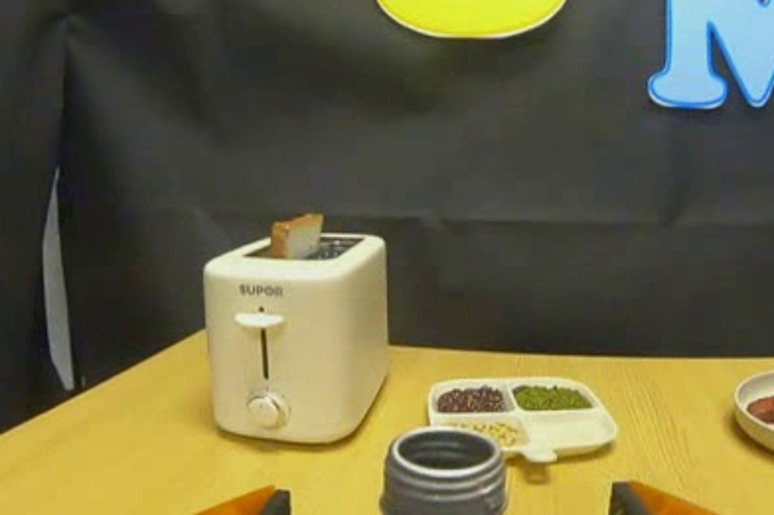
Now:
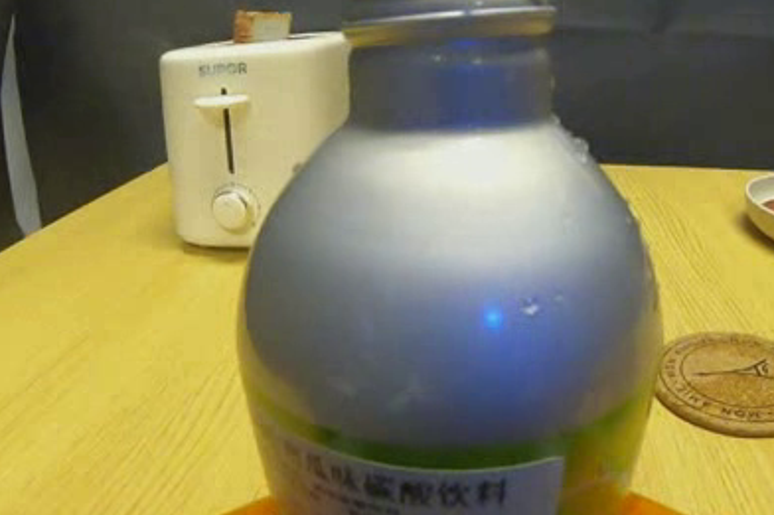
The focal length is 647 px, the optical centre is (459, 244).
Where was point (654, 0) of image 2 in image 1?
[666, 193]
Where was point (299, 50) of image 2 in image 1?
[331, 275]
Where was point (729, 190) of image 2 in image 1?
[722, 389]
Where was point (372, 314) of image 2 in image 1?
out of view
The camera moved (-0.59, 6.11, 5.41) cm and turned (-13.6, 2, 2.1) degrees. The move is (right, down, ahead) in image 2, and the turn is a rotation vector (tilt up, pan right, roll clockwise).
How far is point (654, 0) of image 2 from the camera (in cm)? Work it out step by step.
Same point in image 1: (666, 193)
Lens distortion: too large to triangulate
Depth ≈ 67.5 cm
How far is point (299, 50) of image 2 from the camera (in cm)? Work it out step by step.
Same point in image 1: (331, 275)
Lens distortion: too large to triangulate
Depth ≈ 37.1 cm
